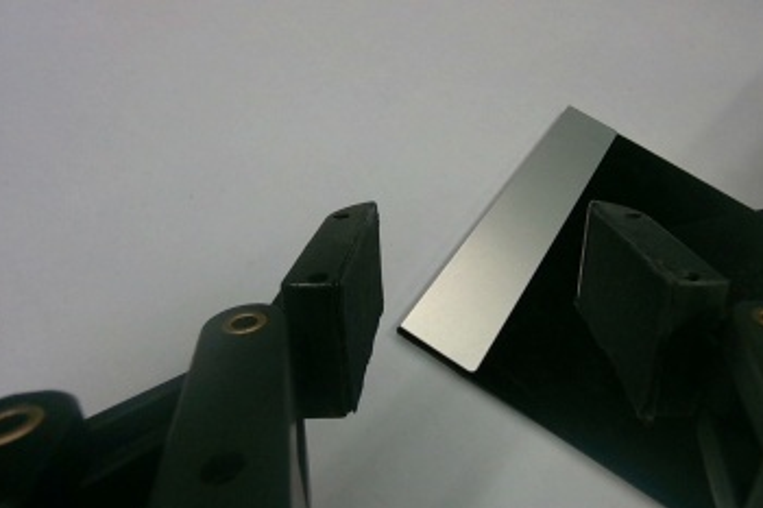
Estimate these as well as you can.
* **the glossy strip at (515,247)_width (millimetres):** 30
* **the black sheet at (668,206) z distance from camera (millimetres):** 225
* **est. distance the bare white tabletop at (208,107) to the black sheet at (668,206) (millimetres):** 211
